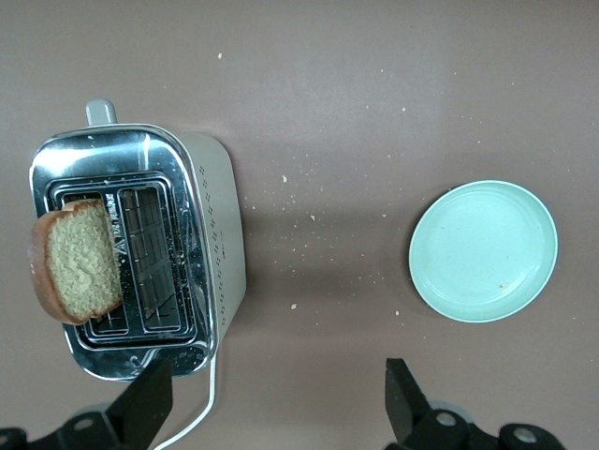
Prompt: Would moving right or moving left take the gripper away from the plate at pixel (483, 247)? Format: JSON
Response: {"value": "left"}

Prompt: Toward the plate at pixel (483, 247): does the toaster go closer to the camera or farther from the camera? Format: JSON
Response: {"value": "farther"}

Prompt: Taking the plate at pixel (483, 247) as the fixed target, in which direction, right or left, must the toaster travel within the frame? Format: JSON
Response: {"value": "right"}

